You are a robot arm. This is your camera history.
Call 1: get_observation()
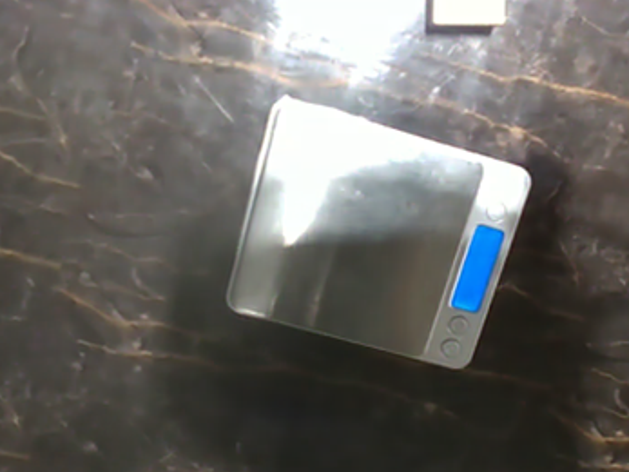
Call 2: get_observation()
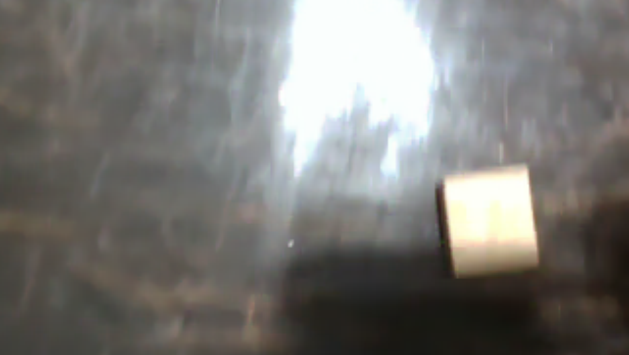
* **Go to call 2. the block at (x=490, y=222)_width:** 3.3 cm
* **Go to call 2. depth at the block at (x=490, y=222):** 31.4 cm
